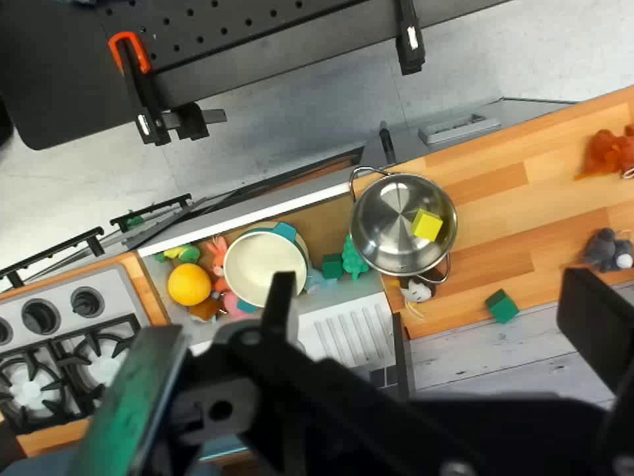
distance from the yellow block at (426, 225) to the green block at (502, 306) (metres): 0.170
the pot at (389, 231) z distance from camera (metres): 0.656
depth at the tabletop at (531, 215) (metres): 0.639
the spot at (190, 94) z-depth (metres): 0.652
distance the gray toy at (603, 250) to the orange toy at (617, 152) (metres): 0.129
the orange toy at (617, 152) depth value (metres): 0.584
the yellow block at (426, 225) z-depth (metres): 0.624
